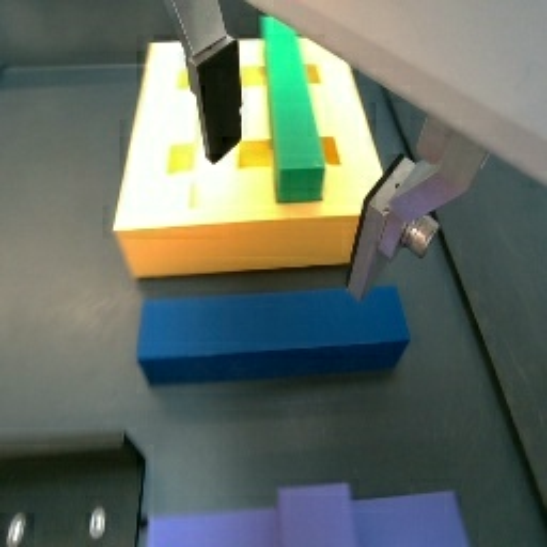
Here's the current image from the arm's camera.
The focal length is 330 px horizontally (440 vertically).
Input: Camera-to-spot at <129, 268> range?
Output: about 313 millimetres
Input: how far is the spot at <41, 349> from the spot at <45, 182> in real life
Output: about 161 millimetres
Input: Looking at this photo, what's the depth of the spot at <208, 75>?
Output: about 153 millimetres
